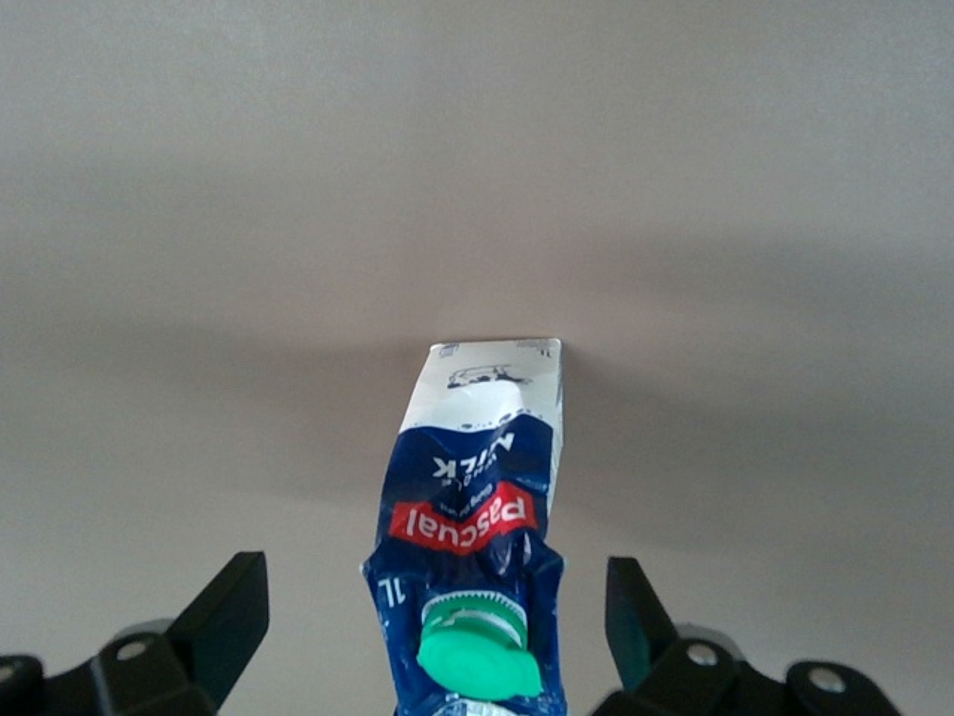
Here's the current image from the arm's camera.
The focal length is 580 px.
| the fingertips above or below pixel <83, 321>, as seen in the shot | below |
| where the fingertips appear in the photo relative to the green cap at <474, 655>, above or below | above |
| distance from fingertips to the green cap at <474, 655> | 2.4 cm |
